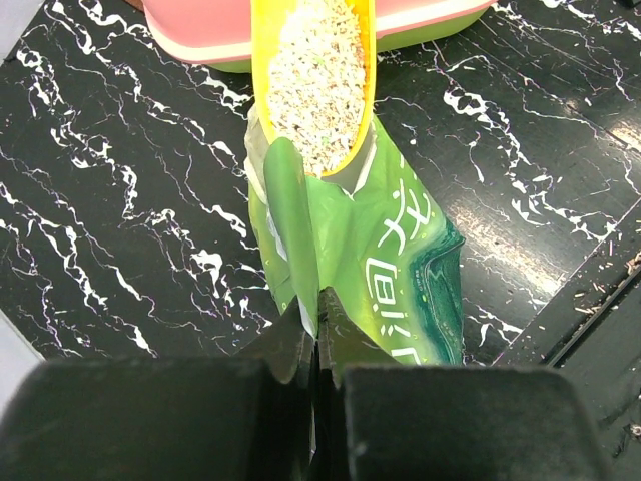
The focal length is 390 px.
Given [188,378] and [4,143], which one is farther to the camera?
[4,143]

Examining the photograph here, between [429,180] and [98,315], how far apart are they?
0.412m

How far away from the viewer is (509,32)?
0.382 meters

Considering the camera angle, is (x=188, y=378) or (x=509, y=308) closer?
(x=188, y=378)

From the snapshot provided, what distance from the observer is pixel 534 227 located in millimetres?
368

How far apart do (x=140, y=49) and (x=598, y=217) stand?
537mm

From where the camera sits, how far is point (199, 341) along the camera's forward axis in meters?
0.436

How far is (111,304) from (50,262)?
0.105 meters

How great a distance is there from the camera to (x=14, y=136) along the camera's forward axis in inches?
20.08

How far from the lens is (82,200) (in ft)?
1.578

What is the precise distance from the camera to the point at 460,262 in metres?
0.381

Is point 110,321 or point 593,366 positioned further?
point 110,321

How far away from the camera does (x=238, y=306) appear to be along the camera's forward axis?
0.428 m

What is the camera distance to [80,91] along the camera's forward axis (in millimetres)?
491

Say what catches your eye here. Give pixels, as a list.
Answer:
- bag (401, 251)

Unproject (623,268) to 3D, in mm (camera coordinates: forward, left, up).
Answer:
(355, -278, -22)

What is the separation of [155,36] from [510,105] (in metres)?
0.350

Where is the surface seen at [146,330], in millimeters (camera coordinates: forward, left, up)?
(451, 204, -100)
